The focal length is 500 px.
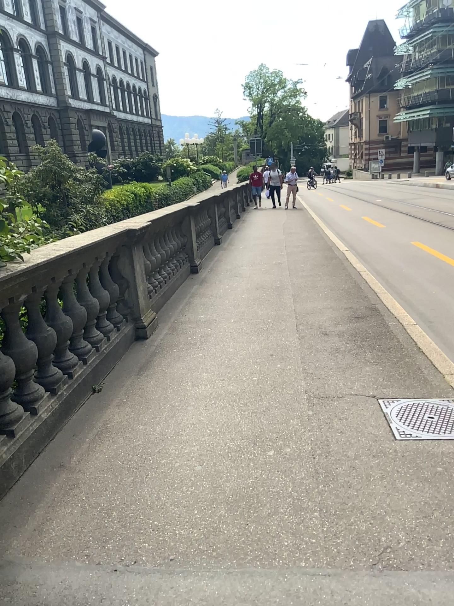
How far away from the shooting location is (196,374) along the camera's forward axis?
4113 millimetres

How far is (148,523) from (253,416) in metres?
1.19

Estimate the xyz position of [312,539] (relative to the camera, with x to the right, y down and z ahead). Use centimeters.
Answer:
(37, 105, 218)

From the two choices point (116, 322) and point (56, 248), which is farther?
point (116, 322)

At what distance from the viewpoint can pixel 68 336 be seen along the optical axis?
339cm

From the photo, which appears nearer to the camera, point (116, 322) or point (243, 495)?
point (243, 495)

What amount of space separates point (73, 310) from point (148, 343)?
1.43 meters

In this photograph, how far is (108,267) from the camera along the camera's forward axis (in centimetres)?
412

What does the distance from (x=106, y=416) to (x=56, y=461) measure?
597mm

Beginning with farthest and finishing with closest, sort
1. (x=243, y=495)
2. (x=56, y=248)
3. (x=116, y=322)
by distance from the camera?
1. (x=116, y=322)
2. (x=56, y=248)
3. (x=243, y=495)

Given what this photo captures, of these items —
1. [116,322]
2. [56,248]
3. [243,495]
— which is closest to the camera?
[243,495]

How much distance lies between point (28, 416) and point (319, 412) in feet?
5.98

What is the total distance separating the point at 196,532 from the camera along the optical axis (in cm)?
225

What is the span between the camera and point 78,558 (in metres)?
2.11

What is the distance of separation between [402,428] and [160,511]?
1.55 meters

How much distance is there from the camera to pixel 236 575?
2000 mm

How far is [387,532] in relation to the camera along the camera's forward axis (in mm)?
2191

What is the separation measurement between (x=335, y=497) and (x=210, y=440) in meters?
0.88

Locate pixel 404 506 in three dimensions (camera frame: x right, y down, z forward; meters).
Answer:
(0.84, 0.99, 2.36)

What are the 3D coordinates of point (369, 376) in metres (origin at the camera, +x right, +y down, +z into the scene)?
(1.10, 0.62, 3.89)

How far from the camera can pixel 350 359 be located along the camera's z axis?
426 cm

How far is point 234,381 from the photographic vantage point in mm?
3953
